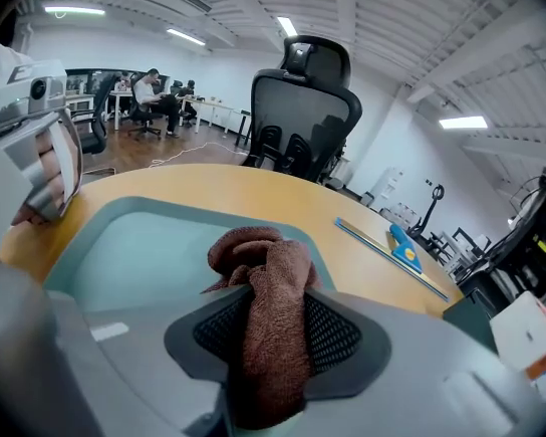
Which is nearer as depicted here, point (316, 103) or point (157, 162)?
point (316, 103)

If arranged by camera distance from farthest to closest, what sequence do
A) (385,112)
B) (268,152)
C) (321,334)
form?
(385,112), (268,152), (321,334)

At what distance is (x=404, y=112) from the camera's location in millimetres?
2325

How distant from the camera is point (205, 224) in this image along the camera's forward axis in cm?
16.7

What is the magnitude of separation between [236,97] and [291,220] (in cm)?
464.6

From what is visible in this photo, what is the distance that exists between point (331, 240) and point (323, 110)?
0.512 metres

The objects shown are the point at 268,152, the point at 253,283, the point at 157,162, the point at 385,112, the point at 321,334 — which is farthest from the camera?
the point at 385,112

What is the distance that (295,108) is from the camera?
539mm

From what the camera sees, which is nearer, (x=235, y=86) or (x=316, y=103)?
(x=316, y=103)

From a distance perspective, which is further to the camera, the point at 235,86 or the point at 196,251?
the point at 235,86

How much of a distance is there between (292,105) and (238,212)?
1.897ft

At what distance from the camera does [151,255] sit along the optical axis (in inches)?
4.48

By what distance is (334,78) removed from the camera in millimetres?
405

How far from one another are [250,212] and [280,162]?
0.525 m

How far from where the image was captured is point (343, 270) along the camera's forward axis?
0.613ft

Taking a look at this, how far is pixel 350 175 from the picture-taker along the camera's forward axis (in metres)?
3.504

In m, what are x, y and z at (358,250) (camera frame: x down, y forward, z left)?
(0.057, 0.238, -0.148)

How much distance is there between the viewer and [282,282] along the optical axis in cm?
9.3

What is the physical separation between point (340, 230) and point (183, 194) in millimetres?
270

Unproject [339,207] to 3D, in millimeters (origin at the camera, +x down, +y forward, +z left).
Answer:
(-27, 361, -168)

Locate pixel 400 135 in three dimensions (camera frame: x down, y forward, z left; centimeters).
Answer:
(-194.5, 259.6, -299.4)

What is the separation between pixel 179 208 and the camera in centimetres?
15.5

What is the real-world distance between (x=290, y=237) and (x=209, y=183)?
157mm
